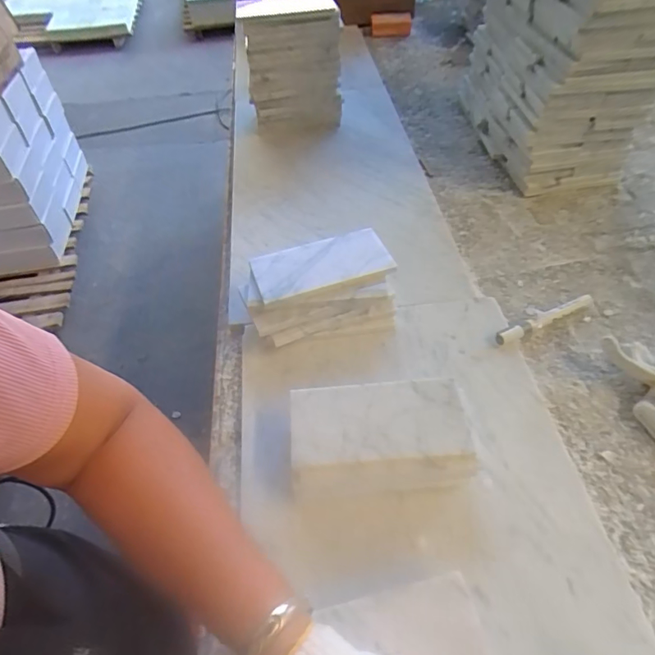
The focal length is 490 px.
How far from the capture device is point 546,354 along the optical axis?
0.532 meters

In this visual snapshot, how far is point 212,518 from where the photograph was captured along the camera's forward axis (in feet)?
1.005

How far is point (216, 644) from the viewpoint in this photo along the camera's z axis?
14.86 inches

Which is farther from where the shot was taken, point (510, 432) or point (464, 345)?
point (464, 345)

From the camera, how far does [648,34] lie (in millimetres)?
584

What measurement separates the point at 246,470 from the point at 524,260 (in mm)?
434

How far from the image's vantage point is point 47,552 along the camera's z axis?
42.2 cm

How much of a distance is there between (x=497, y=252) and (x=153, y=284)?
1.213 meters

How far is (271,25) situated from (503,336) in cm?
52.2

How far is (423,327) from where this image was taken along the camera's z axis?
55.0 cm

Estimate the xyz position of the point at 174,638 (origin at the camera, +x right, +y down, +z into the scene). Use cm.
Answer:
(-14.6, 29.6, 46.5)

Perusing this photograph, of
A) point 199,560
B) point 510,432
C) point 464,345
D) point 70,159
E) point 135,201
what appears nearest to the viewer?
point 199,560

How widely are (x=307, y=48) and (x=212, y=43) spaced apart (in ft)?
4.828

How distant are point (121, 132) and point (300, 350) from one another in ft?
5.529

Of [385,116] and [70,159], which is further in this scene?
[70,159]

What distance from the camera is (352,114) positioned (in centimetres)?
75.9

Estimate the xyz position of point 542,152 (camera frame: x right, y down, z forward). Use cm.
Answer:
(29.5, -24.1, 67.2)

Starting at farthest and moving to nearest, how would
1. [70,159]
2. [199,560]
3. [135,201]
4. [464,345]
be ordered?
[135,201]
[70,159]
[464,345]
[199,560]

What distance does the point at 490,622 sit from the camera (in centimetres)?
36.8

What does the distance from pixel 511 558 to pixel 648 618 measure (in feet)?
0.337

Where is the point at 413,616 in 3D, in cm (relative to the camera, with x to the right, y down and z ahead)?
(6.0, 20.3, 34.3)

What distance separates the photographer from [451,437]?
1.336 ft

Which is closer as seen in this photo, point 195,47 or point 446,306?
point 446,306
